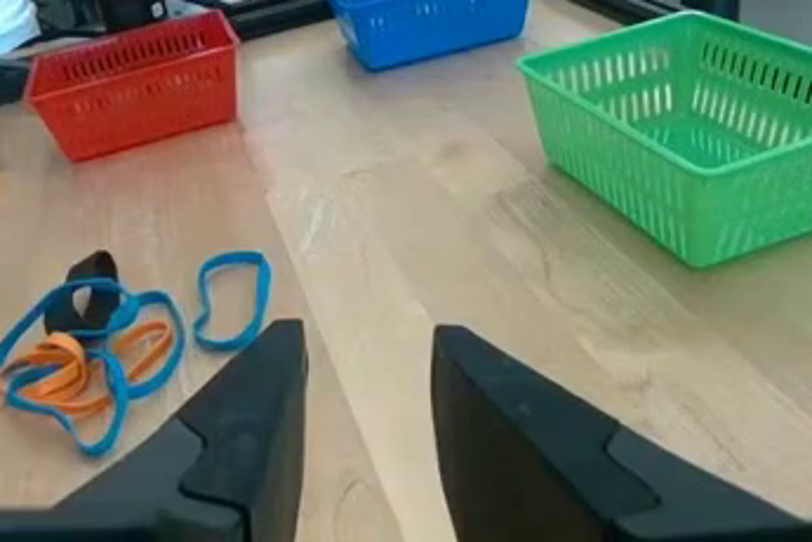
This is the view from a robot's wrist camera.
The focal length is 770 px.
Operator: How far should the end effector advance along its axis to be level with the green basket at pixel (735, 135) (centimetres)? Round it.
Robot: It's 30 cm.
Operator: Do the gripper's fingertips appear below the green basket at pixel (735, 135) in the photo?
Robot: Yes.
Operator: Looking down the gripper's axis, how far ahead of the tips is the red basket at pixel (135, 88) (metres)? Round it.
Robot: Looks like 0.43 m.
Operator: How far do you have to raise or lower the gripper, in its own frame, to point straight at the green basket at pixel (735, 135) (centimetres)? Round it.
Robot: Shift 4 cm down.
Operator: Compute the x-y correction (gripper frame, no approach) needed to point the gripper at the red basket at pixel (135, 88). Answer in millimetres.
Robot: It's 128 mm to the left and 45 mm down.
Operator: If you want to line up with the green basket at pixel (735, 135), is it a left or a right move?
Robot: Pretty sure it's right.
